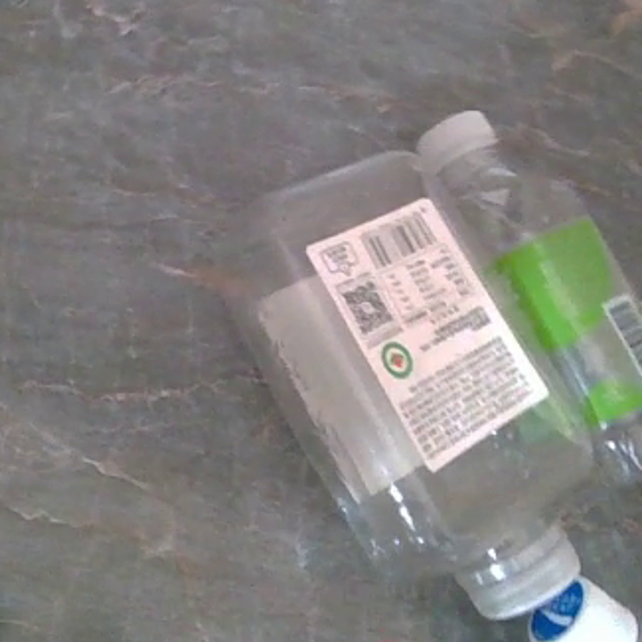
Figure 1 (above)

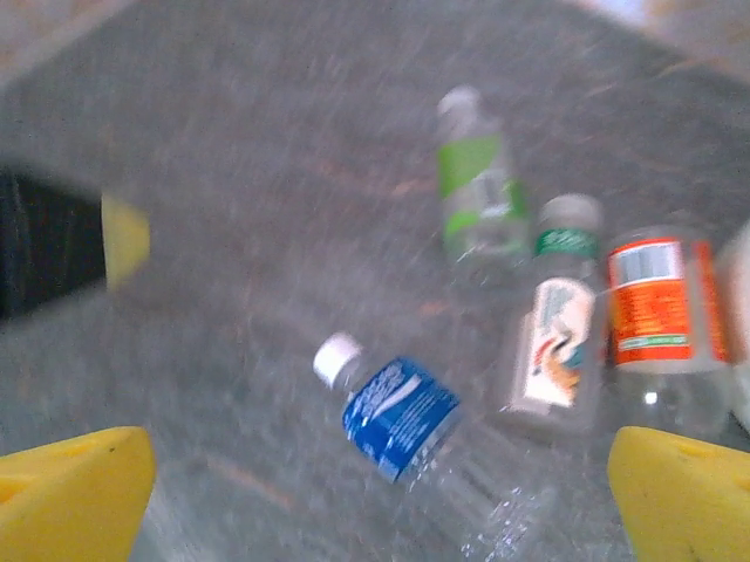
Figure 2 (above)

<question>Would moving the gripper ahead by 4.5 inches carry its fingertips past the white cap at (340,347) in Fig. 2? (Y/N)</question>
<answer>N</answer>
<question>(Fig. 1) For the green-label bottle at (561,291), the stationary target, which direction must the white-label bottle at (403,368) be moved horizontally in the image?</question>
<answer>right</answer>
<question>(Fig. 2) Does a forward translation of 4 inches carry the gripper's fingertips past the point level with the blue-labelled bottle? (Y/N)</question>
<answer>N</answer>
